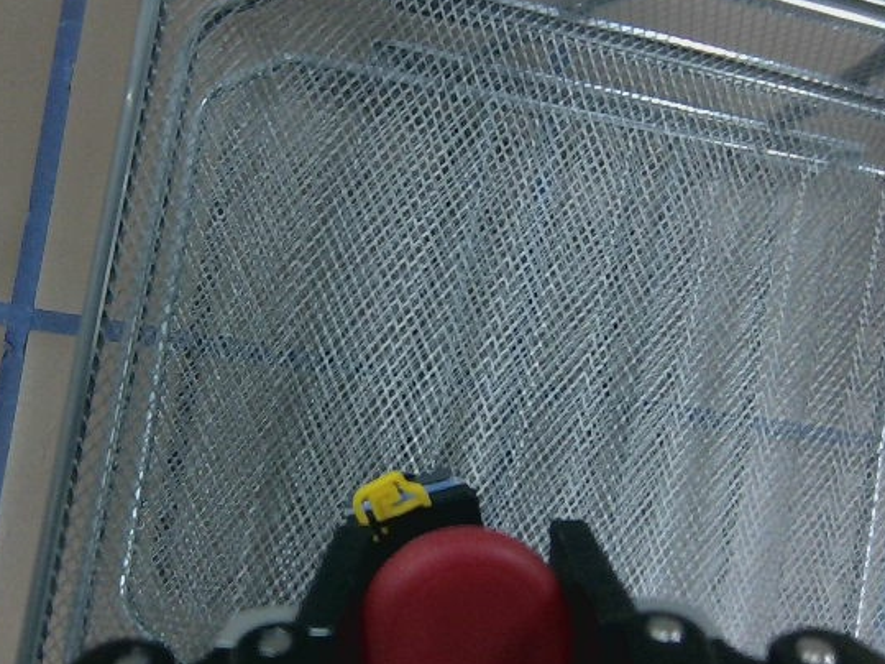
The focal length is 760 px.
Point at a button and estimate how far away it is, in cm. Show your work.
Position in the image: (465, 613)
Edges: (363, 605), (562, 605)
Size in the image = 562 - 363 = 199 px
True size: about 3.4 cm
Distance = focal length * true size / size in the image = 760 * 3.4 / 199 = 13.0 cm
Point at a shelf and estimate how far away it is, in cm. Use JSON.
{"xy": [531, 306], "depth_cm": 37.3}
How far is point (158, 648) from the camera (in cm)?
10.6
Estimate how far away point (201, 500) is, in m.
0.355
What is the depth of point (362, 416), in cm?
36.2
